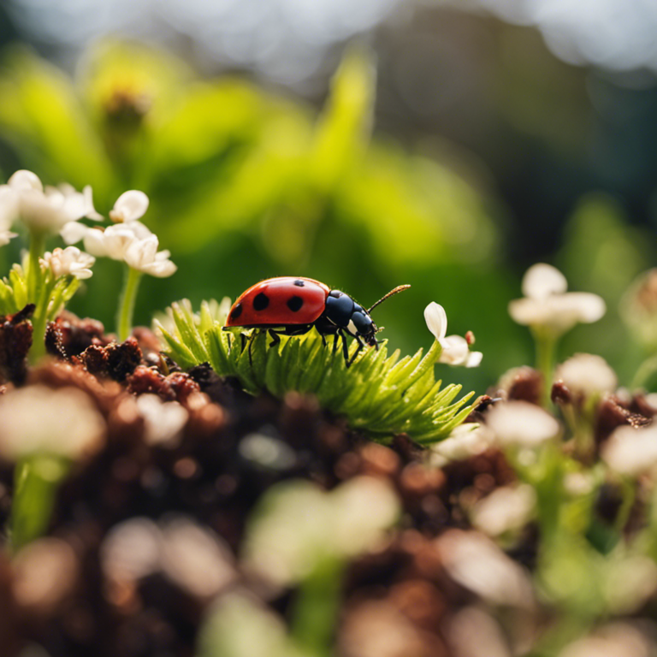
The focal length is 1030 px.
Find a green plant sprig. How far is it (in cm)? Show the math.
Location: (325, 375)
Edges: (158, 327), (466, 414)
Span in the image = √((466 - 158)² + (414 - 327)²) = 320 px
True span ≈ 1.7 cm
Depth = focal length · true span / span in the image = 1030 · 1.7 / 320 = 5.5 cm
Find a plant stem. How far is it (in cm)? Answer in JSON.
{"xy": [34, 497], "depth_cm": 4.1}
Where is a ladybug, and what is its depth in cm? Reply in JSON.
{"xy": [304, 312], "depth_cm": 6.0}
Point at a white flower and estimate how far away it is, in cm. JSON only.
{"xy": [316, 526], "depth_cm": 3.7}
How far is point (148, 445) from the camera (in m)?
0.044
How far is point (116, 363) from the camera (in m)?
0.056
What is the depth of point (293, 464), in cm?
4.6
